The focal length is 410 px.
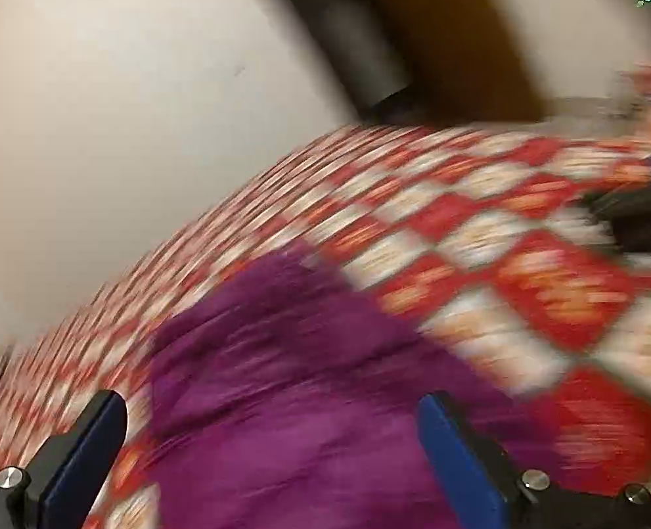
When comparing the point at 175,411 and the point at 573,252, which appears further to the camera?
the point at 175,411

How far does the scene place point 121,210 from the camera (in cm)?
201.2

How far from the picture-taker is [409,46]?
248.9 centimetres

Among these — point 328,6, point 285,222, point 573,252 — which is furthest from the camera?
point 328,6

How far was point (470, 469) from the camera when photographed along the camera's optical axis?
79mm

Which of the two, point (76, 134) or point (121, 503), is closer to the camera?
point (121, 503)

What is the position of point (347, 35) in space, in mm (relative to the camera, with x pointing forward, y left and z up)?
(3764, -302, 2383)

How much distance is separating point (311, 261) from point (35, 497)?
0.542 meters

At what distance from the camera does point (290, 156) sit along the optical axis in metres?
1.340

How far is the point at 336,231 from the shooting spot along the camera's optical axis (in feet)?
2.150

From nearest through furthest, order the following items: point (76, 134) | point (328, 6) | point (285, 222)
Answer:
point (285, 222) → point (76, 134) → point (328, 6)

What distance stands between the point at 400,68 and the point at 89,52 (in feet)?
10.514

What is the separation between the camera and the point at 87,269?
200.6cm

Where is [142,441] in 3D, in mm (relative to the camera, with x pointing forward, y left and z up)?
(412, 211, -210)

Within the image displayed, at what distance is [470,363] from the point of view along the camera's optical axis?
1.001 ft

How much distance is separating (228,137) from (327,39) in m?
2.285

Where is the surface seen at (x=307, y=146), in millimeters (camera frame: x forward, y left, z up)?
(1332, 56, 399)

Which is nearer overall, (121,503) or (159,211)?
(121,503)

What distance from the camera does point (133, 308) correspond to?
902 mm

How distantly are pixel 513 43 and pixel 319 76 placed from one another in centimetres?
116.4

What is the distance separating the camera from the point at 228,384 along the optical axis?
0.414 meters

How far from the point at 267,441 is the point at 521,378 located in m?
0.212

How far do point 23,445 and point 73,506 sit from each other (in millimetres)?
802
